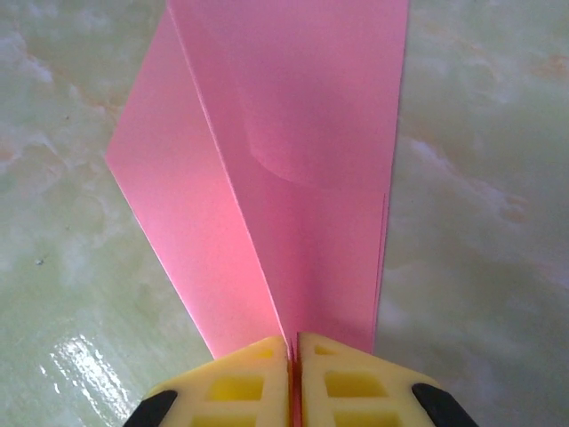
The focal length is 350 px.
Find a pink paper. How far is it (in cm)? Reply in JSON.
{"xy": [253, 181], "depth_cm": 11.4}
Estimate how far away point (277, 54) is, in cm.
13.0
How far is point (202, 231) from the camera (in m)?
0.11
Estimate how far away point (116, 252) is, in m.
0.11
